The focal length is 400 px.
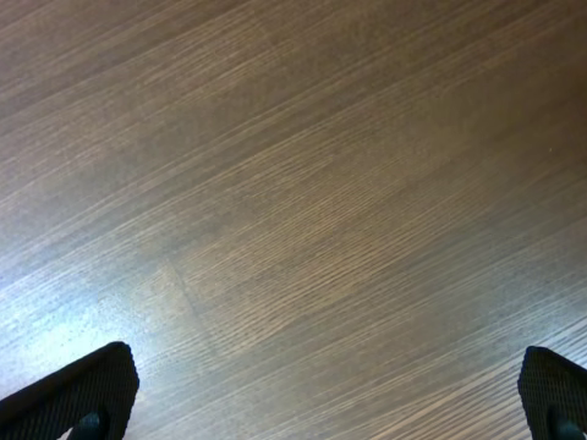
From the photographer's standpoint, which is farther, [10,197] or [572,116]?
[10,197]

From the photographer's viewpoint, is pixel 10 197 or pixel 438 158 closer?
pixel 438 158

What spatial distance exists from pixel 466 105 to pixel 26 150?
378 mm

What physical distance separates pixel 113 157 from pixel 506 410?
1.314 ft

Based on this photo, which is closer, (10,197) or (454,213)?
(454,213)

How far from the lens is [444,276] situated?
325 millimetres

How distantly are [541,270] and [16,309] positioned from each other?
452mm

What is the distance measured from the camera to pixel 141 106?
1.145 ft

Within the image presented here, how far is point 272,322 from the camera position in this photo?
0.341 meters

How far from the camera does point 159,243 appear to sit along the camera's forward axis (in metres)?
0.350

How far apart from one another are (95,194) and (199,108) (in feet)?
0.382

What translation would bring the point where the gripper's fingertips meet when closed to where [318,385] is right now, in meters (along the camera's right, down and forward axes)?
(0.014, 0.107, 0.244)

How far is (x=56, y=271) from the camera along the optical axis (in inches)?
14.17

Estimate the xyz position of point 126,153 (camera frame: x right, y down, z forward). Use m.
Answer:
(-0.141, -0.057, 0.351)

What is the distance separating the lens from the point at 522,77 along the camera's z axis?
12.42 inches

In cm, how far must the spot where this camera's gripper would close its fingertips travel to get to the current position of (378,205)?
24.8

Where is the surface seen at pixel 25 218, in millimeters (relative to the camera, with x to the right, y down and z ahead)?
(-230, -2, 362)

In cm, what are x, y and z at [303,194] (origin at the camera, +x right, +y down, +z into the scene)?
(1.0, -2.1, 33.6)

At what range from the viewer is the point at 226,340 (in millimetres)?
346

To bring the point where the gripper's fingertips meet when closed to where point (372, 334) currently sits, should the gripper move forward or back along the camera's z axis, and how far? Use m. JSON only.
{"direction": "forward", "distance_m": 0.238}

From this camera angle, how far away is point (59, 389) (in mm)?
73

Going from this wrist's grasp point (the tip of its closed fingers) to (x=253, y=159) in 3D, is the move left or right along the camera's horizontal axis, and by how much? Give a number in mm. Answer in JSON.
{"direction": "left", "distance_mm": 41}

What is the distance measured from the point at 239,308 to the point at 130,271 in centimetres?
9.9

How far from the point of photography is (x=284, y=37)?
1.100 ft

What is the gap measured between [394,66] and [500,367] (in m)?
0.271
